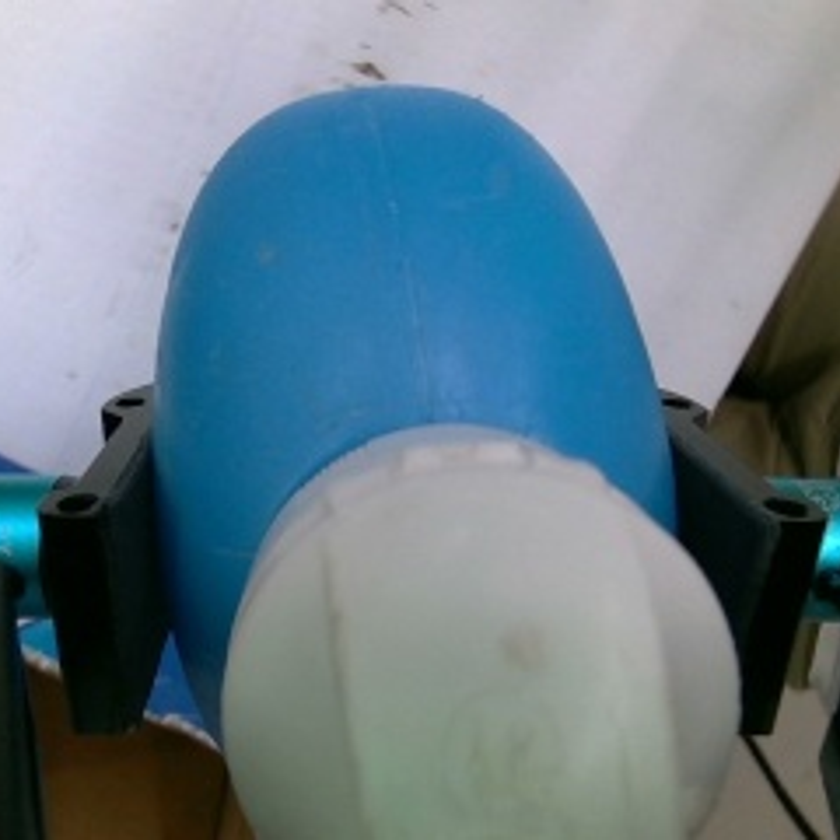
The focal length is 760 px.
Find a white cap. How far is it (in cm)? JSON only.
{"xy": [484, 687], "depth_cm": 5.3}
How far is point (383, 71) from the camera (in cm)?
37.8
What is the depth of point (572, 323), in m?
0.085
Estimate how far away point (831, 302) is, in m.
0.510
